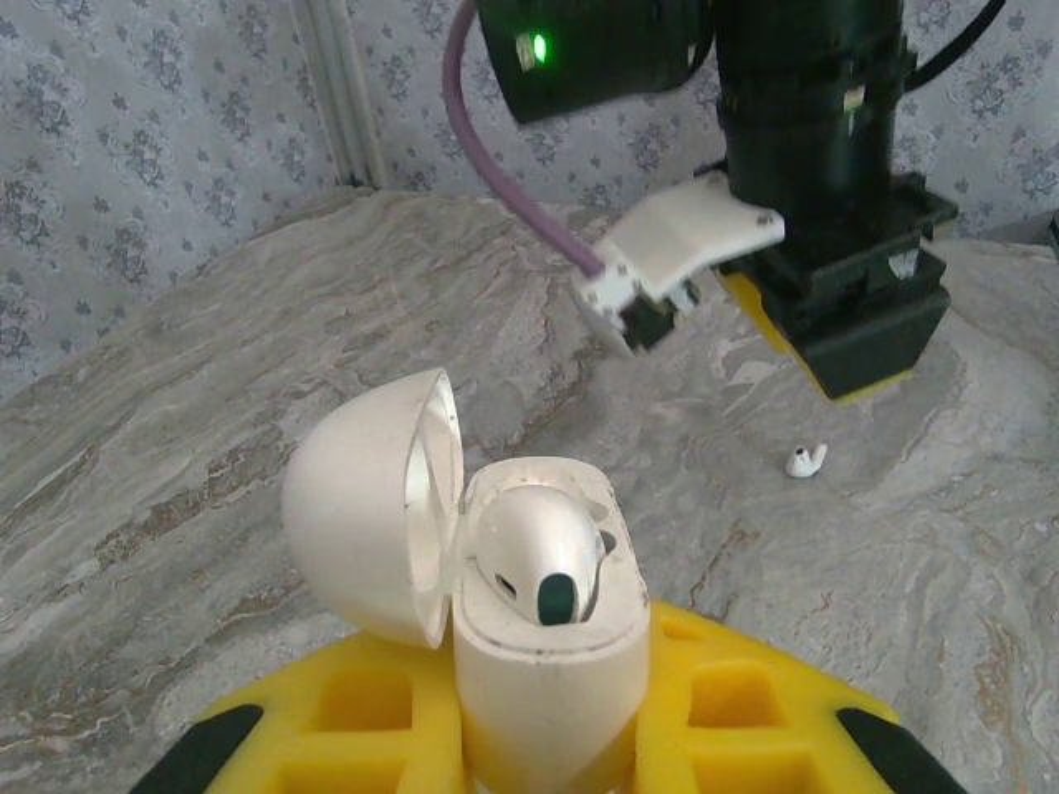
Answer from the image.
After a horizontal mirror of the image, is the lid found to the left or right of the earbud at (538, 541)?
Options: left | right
right
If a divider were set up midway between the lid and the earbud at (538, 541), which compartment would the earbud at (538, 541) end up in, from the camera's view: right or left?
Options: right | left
right
